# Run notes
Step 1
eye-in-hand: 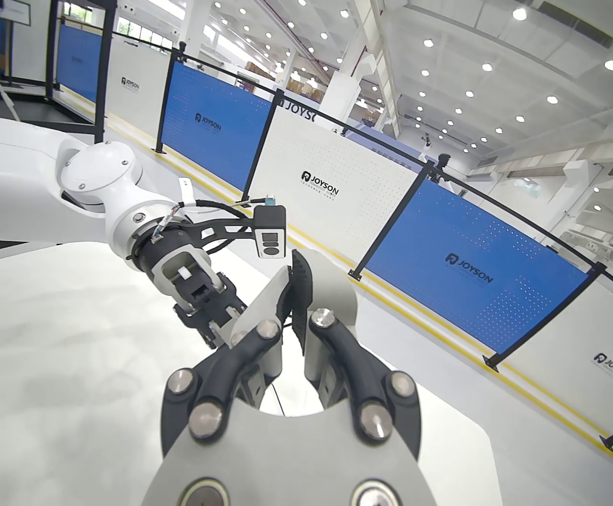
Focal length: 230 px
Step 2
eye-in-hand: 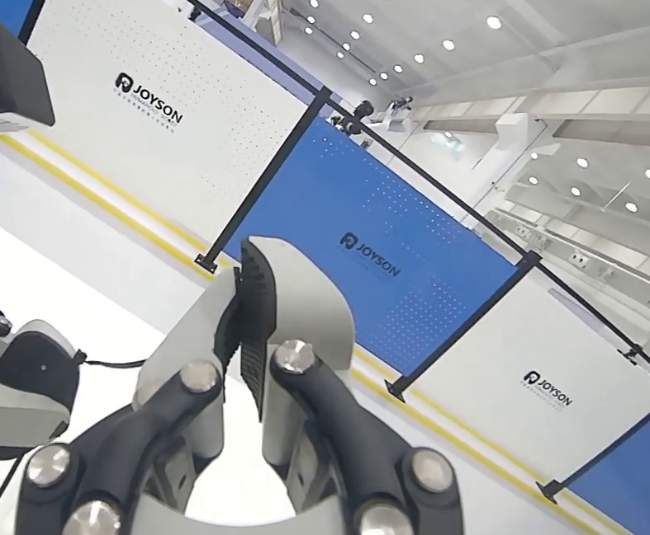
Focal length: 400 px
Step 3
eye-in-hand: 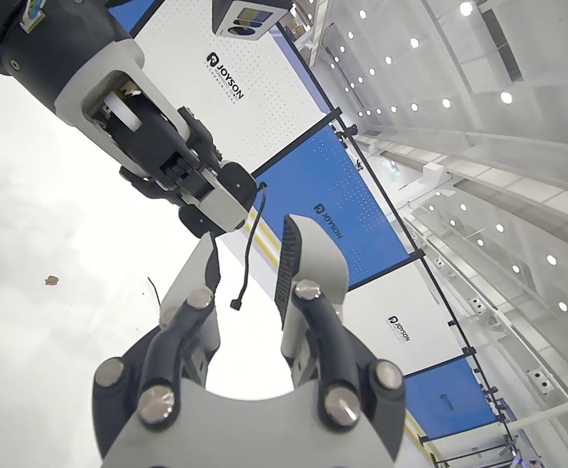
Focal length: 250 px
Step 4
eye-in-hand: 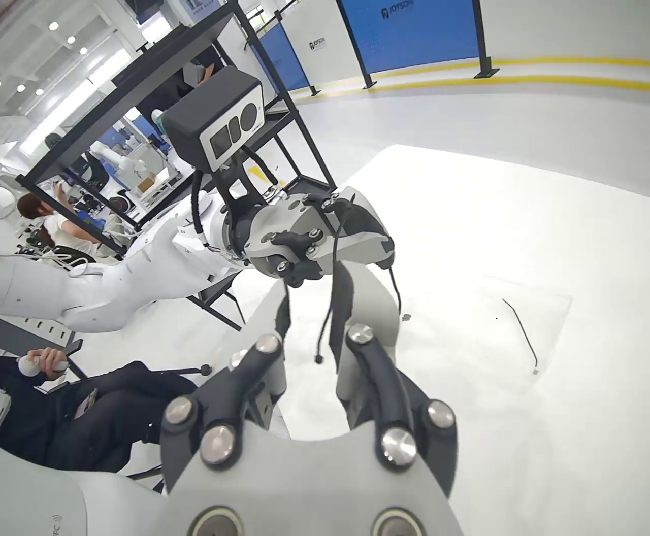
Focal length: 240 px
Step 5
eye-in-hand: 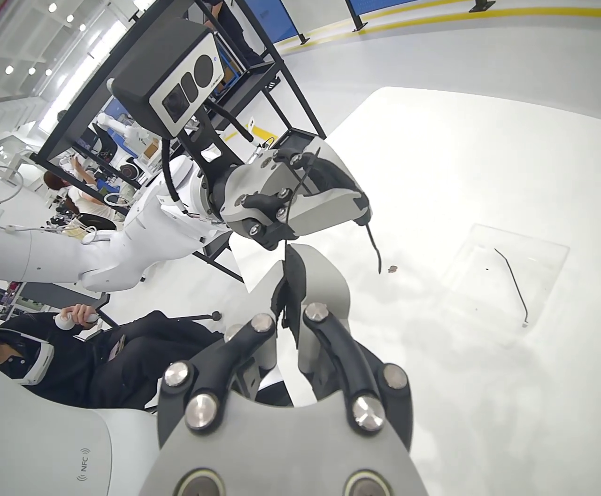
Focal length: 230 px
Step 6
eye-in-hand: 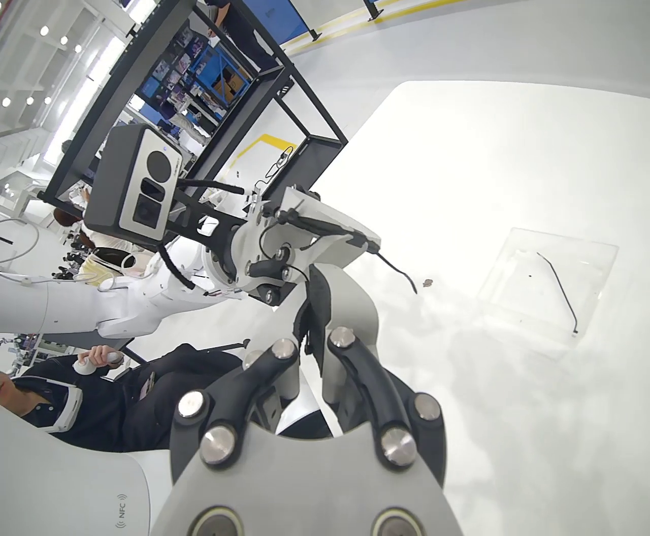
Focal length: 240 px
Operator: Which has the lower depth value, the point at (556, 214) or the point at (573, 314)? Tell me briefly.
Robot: The point at (573, 314) is nearer.
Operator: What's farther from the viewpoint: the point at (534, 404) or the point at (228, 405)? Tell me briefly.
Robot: The point at (534, 404) is further away.
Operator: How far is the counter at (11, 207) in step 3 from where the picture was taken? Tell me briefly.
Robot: It's 0.25 metres away.
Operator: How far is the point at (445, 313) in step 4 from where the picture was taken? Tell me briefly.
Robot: Somewhere near 0.34 metres.
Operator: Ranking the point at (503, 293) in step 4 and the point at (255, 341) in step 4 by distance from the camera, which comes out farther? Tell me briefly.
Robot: The farther one is the point at (503, 293) in step 4.
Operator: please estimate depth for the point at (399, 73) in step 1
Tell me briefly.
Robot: Its depth is about 5.34 metres.
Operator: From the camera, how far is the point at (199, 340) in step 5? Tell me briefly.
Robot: It's 0.94 metres away.
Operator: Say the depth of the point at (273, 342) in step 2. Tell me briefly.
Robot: Depth: 0.10 metres.
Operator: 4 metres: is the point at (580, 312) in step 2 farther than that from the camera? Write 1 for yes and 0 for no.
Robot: 0
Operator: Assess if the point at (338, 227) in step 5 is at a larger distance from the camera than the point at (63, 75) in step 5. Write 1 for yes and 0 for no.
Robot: 0
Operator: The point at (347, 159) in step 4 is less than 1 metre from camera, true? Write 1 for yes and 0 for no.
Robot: 0
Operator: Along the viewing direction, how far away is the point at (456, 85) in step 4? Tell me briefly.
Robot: It's about 2.00 metres away.
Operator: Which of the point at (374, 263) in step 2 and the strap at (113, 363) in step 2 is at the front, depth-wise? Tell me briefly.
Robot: The closer one is the strap at (113, 363) in step 2.
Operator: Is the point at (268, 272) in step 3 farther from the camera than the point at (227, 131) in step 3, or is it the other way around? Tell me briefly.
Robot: Farther: the point at (268, 272) in step 3
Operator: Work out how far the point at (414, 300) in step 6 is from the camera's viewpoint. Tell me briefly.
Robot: 0.34 metres or so.
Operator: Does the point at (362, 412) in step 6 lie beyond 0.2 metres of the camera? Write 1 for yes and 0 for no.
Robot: 0
